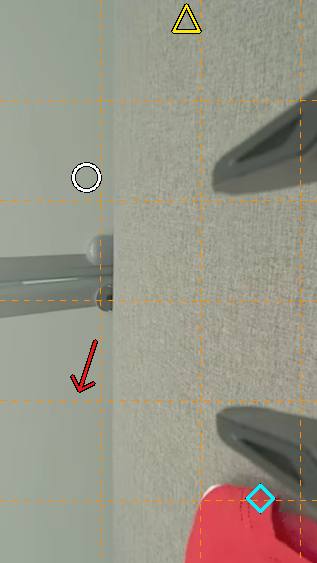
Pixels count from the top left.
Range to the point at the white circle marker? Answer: 26.0 inches.
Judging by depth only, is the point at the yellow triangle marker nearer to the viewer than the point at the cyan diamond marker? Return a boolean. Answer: False
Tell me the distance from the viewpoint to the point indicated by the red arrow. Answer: 27.3 inches.
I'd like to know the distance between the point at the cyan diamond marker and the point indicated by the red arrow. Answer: 19.3 inches.
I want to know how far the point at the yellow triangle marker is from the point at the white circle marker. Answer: 15.6 inches.
